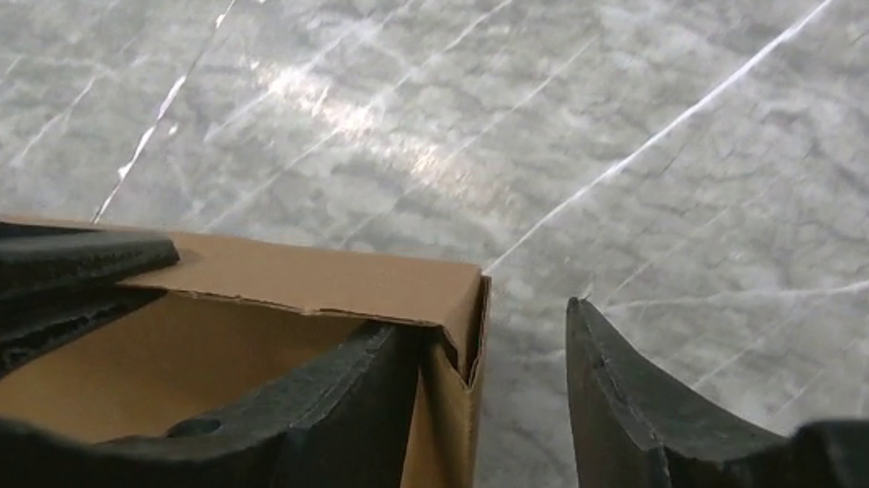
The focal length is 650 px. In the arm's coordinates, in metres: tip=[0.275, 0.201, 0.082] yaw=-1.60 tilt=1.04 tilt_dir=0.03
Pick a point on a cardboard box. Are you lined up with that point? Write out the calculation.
Cardboard box: pixel (187, 356)
Where the gripper would land if lowered vertically: (522, 323)
Error right in the picture: about -0.093 m
Error up in the picture: about -0.011 m
Picture right, in the arm's axes = (cos(yaw), sin(yaw)) = (cos(-1.60), sin(-1.60)) = (-0.029, -1.000)
Picture up, in the arm's axes = (-sin(yaw), cos(yaw)) = (1.000, -0.029)
Move = error right * picture right + error up * picture up = -0.093 * (-0.029, -1.000) + (-0.011) * (1.000, -0.029) = (-0.008, 0.093) m
Goal = tip + move = (0.275, 0.201) + (-0.008, 0.093) = (0.267, 0.294) m
Length of the move = sqrt((-0.008)^2 + 0.093^2) = 0.093 m
Lined up (within 0.02 m)? 0.093 >= 0.02, so no
